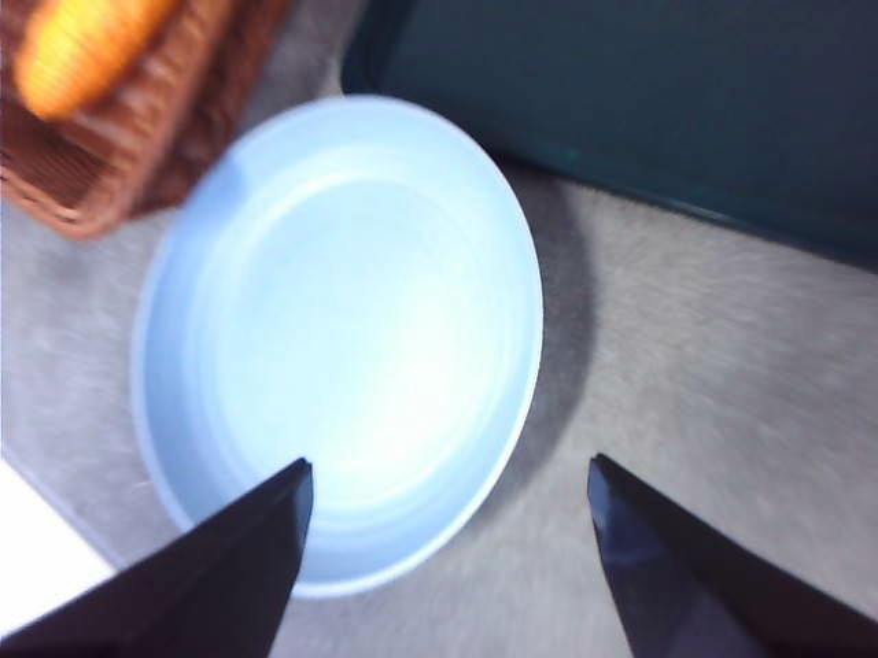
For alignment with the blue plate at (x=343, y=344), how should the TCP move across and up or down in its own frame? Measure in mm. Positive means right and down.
-47, +33

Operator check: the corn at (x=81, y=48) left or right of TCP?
left

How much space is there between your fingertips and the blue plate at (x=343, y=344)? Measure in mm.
158

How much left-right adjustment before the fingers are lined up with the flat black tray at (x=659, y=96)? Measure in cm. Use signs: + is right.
+7.5

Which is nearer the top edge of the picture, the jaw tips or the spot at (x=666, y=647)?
the jaw tips

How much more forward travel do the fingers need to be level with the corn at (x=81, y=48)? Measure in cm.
24.9

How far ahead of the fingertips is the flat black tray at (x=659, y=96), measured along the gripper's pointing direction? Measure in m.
0.137

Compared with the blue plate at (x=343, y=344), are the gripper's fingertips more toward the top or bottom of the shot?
bottom

